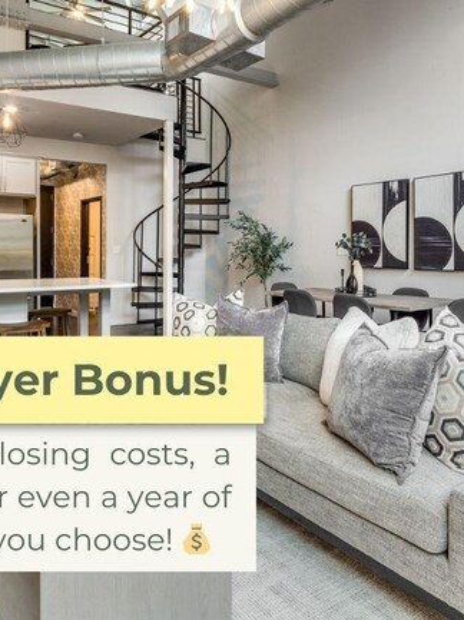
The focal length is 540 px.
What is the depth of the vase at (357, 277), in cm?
528.1
